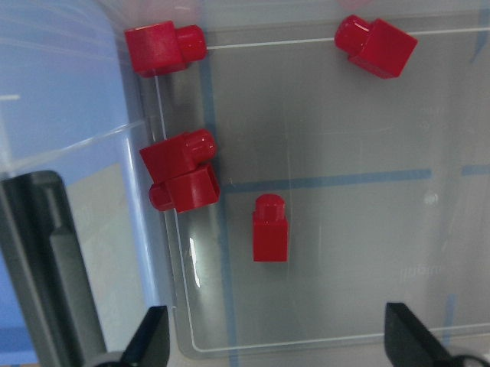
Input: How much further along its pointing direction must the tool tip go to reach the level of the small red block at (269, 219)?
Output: Roughly 0.166 meters.
